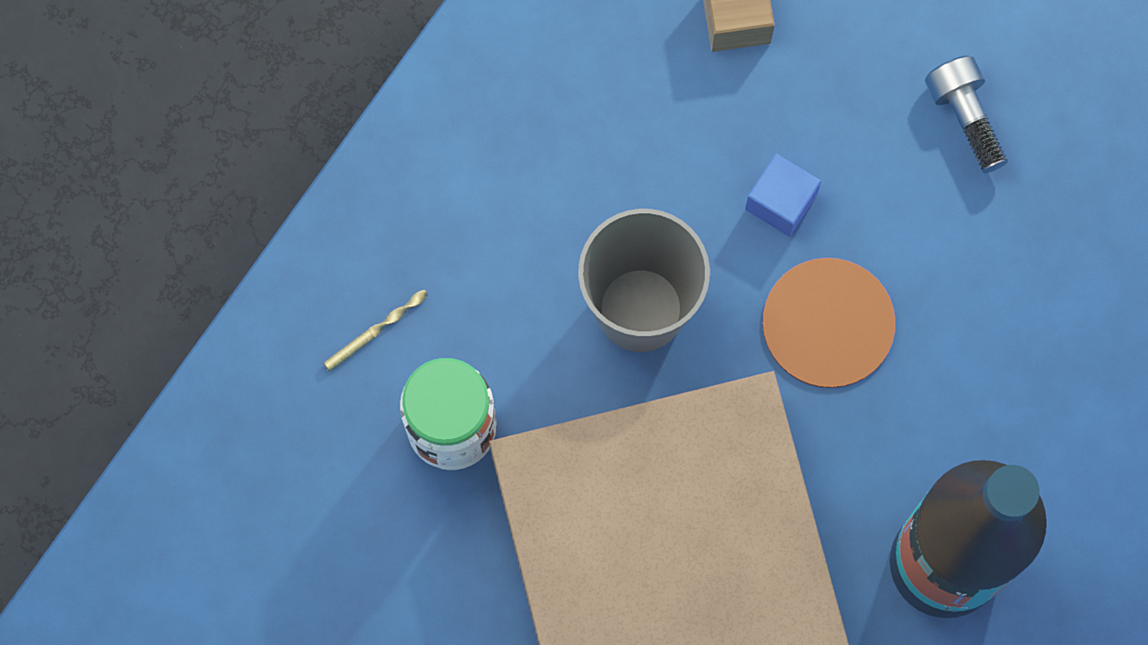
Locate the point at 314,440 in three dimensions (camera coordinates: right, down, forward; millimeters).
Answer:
(-178, 81, 1895)

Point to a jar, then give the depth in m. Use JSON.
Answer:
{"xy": [448, 414], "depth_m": 1.799}

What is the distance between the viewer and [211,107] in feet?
9.511

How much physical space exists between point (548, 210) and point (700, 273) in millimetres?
151

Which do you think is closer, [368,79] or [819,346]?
[819,346]

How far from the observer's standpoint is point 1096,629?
186.5cm

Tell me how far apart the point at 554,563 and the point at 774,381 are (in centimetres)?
19.0

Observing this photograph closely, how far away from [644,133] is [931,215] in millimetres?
209

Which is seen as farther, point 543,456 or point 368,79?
point 368,79

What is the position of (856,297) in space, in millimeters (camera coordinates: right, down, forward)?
(195, -17, 1912)

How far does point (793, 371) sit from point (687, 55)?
0.240 metres

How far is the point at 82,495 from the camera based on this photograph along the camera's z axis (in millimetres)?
2808

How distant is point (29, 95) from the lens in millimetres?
2903

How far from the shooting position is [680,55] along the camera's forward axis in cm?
195.6

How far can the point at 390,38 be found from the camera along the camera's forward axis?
2.915 meters

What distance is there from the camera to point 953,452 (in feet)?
6.207

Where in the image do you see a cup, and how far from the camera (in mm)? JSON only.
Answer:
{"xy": [643, 277], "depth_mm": 1916}

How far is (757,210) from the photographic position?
6.279 ft
